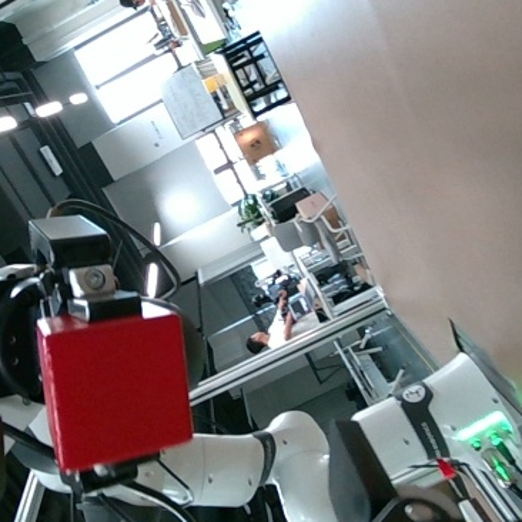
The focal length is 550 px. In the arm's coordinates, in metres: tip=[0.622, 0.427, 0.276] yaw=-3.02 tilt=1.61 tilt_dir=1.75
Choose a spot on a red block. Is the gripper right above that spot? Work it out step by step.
Red block: at (114, 385)
Where the gripper would land: right of the image
Offset right in the image ≈ 0.008 m, after correcting for the viewing angle (in raw pixels, the point is left of the landing spot)
Offset up in the image ≈ -0.078 m
Image right, in the arm's axes = (cos(yaw), sin(yaw)) = (cos(-3.02), sin(-3.02)) = (-0.993, -0.121)
Image up, in the arm's axes = (-sin(yaw), cos(yaw)) = (0.121, -0.993)
Move = offset right × image right + offset up × image up = 0.008 × (-0.993, -0.121) + (-0.078) × (0.121, -0.993) = (-0.017, 0.076) m
Target = tip + move = (0.622, 0.427) + (-0.017, 0.076) = (0.605, 0.503) m
Distance to move = √((-0.017)² + 0.076²) = 0.078 m
Lined up (within 0.02 m)? 0.078 ≥ 0.02, so no
